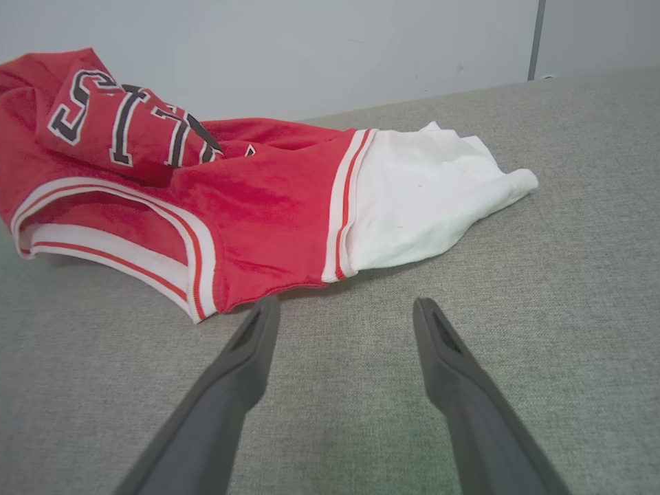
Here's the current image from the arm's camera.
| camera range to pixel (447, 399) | 0.08 meters |
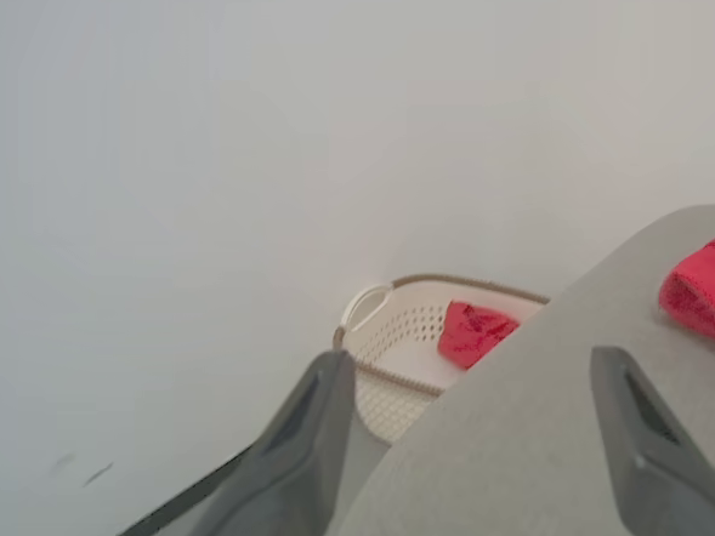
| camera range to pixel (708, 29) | 0.64 meters |
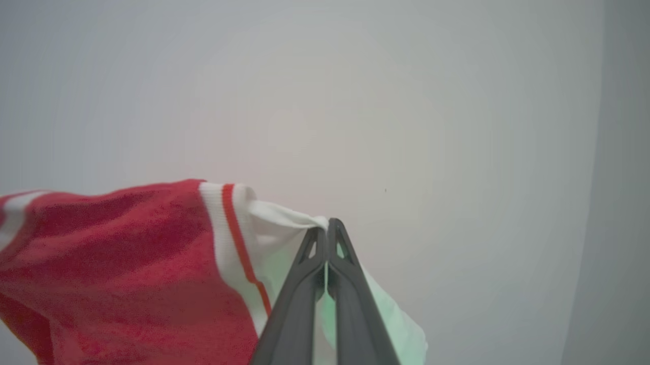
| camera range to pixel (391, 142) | 0.25 meters |
